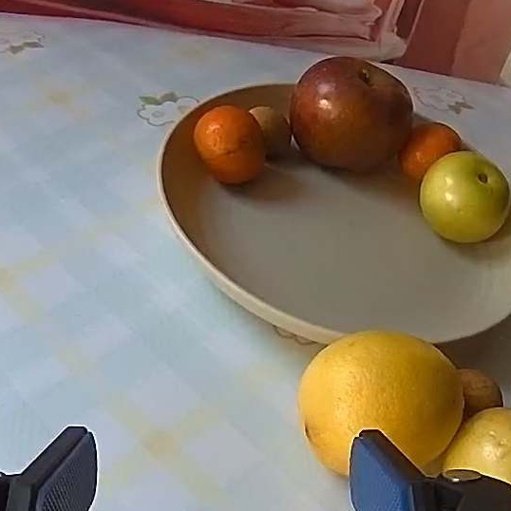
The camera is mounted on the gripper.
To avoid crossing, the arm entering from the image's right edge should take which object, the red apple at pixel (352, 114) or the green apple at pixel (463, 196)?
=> the green apple
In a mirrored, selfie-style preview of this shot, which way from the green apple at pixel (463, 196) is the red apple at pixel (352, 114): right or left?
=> right
